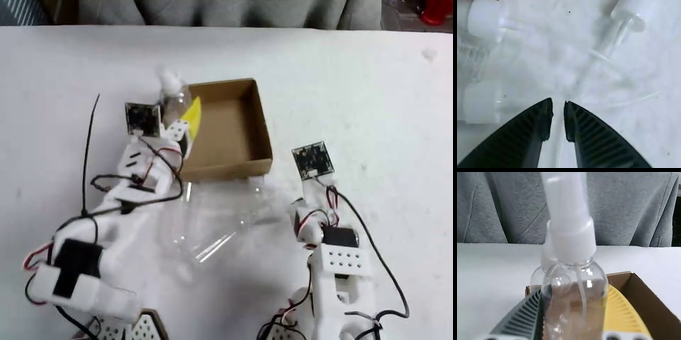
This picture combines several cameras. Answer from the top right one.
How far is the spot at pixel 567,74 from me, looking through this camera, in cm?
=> around 16.1 centimeters
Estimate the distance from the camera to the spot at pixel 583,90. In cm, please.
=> around 16.0 centimeters
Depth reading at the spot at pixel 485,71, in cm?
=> around 15.3 centimeters
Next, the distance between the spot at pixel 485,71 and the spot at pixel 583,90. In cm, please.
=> around 5.9 centimeters
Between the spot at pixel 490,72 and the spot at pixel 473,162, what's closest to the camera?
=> the spot at pixel 473,162
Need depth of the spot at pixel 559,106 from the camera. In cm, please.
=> around 15.6 centimeters
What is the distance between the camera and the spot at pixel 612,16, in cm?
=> around 15.9 centimeters
